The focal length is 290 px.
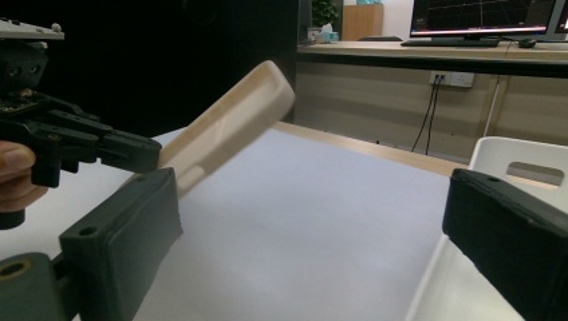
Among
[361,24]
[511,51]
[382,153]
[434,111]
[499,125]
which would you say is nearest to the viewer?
[382,153]

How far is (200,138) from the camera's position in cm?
21.9

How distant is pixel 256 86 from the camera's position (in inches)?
8.23

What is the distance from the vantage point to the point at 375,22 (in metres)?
4.277

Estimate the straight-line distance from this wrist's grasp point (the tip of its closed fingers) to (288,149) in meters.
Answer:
0.398

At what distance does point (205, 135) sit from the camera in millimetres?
216

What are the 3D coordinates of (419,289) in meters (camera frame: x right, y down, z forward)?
(0.059, 0.056, 0.125)

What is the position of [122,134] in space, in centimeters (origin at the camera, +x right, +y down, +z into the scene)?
(-12.8, -2.0, 23.1)

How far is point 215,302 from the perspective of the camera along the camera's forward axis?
0.236m

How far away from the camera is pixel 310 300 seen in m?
0.235

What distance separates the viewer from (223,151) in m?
0.154

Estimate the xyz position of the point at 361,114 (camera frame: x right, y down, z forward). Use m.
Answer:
(0.437, -0.257, 1.642)

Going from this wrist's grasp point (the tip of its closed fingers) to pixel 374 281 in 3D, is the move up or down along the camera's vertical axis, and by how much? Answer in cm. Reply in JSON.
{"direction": "down", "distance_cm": 9.8}

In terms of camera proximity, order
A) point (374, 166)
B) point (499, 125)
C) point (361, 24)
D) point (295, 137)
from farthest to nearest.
1. point (361, 24)
2. point (499, 125)
3. point (295, 137)
4. point (374, 166)

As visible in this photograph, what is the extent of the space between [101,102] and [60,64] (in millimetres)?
197

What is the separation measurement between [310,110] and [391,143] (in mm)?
547

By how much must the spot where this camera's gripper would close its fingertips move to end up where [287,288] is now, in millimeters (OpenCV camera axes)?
(-6, 103, 134)

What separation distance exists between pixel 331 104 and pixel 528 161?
150.7cm

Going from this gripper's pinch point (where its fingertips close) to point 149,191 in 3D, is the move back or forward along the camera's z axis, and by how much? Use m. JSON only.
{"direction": "back", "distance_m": 0.037}

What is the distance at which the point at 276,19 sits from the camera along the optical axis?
1381 mm

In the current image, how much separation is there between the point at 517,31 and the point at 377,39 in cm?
85.8

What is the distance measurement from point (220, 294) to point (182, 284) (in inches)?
1.47

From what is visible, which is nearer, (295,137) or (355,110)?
(295,137)

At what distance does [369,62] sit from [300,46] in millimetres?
631

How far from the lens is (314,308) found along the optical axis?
228 mm

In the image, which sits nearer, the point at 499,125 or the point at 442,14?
the point at 499,125
